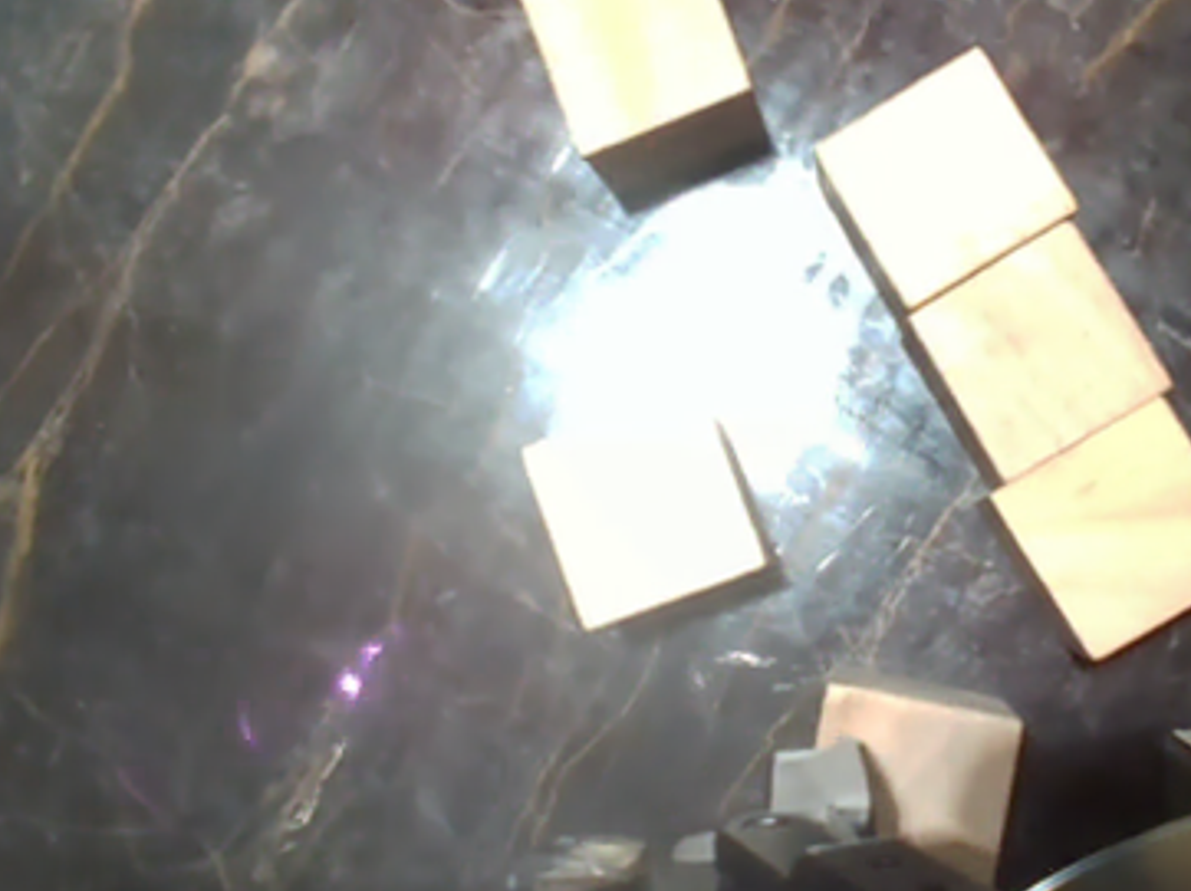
Can the hand, opened 0.7 inches, get around the light-tan wooden block at 945,185? Answer: No
